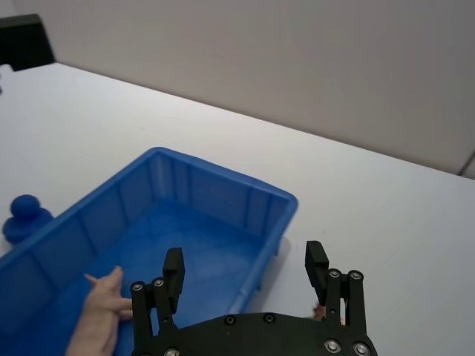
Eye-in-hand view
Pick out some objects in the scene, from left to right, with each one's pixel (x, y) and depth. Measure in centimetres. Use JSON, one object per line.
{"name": "blue rubber duck", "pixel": [28, 216], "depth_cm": 30.1}
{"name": "beige toy animal", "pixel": [95, 334], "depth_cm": 21.4}
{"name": "blue plastic bin", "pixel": [228, 225], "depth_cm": 34.3}

